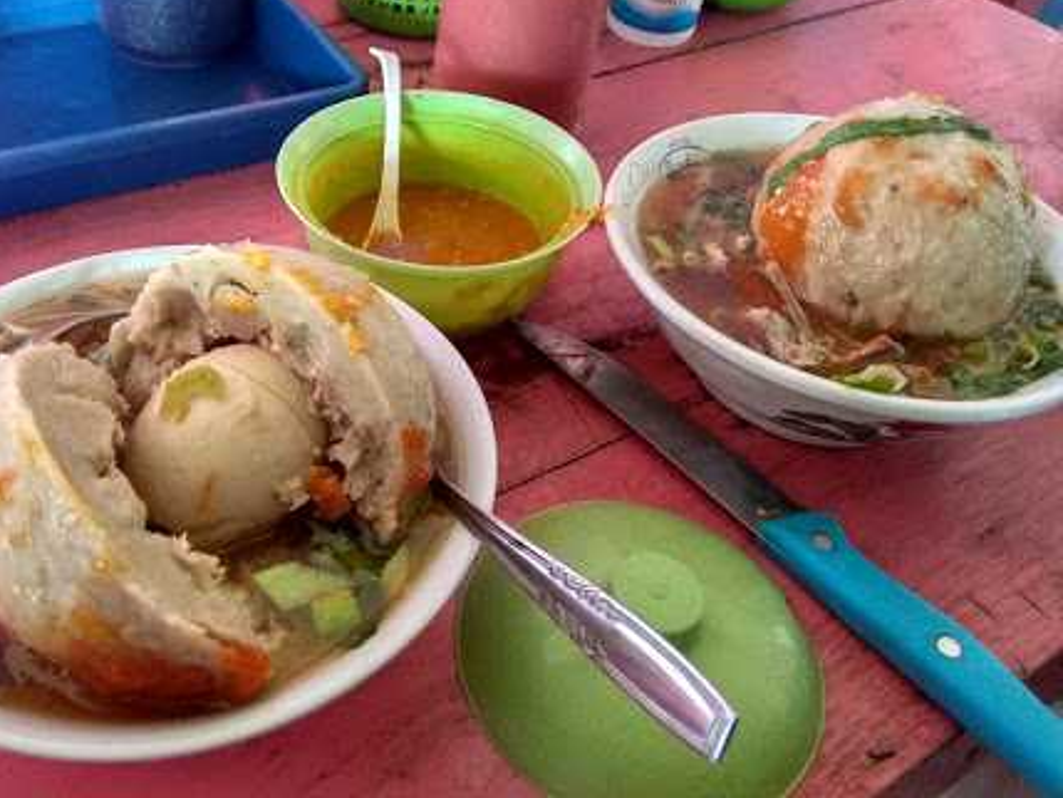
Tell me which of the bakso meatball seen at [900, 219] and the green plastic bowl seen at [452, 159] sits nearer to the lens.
the bakso meatball
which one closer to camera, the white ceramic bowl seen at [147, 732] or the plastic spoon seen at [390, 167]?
the white ceramic bowl
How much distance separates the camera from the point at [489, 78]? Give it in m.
approximately 0.635 meters
